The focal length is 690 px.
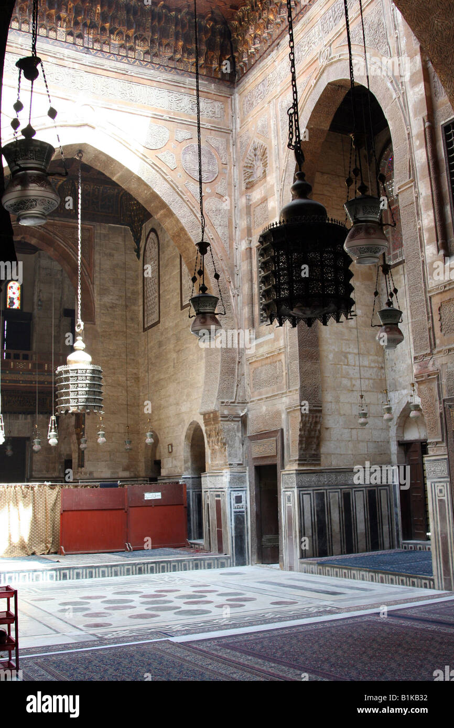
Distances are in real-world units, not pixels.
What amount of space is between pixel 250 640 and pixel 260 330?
4.83 m

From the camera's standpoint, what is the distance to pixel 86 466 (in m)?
12.2

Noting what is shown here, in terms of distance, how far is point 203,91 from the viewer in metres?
9.16

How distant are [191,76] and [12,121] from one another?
6.37m

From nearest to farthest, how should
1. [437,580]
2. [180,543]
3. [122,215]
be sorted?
[437,580] → [180,543] → [122,215]

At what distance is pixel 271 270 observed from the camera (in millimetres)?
4422

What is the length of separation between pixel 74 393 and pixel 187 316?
3162 mm

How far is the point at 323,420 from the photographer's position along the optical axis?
308 inches

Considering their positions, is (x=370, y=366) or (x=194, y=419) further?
(x=194, y=419)

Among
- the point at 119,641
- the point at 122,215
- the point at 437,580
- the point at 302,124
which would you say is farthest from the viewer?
the point at 122,215

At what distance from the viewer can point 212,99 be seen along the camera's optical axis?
9258mm

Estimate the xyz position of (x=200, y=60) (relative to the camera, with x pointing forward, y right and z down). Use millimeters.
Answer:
(9133, -352, -4039)

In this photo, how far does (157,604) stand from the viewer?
5.56m

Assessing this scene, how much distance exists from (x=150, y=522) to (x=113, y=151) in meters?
4.90

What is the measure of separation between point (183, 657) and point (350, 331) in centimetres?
535

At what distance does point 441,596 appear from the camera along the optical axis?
17.6 feet

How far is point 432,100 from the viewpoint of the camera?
5949mm

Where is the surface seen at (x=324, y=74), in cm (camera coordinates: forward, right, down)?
(752, 106, -317)

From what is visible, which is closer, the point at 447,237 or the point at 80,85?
the point at 447,237

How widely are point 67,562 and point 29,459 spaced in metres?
8.33

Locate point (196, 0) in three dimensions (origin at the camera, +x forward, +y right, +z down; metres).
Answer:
(8.72, -0.38, -4.61)

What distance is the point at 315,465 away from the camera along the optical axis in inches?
300

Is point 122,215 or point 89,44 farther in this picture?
point 122,215
